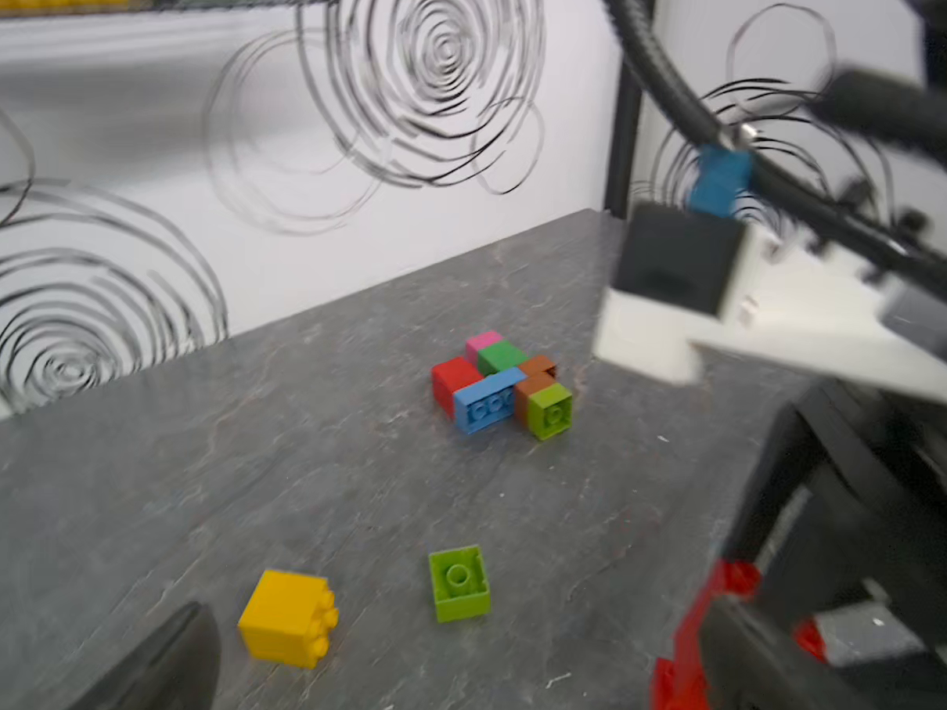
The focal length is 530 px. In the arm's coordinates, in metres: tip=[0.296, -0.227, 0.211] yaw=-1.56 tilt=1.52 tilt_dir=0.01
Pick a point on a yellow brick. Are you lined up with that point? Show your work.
Yellow brick: at (289, 617)
Where the gripper would land if lowered straight down: below the picture
Offset right in the picture ≈ -0.090 m
Offset up in the picture ≈ 0.117 m
Picture right, in the arm's axes = (cos(yaw), sin(yaw)) = (cos(-1.56), sin(-1.56)) = (0.011, -1.000)
Picture up, in the arm's axes = (-sin(yaw), cos(yaw)) = (1.000, 0.011)
Move = offset right × picture right + offset up × picture up = -0.090 × (0.011, -1.000) + 0.117 × (1.000, 0.011) = (0.116, 0.091) m
Target = tip + move = (0.296, -0.227) + (0.116, 0.091) = (0.412, -0.136) m
Length of the move = √(0.116² + 0.091²) = 0.147 m
Lined up (within 0.02 m)? 0.147 ≥ 0.02, so no
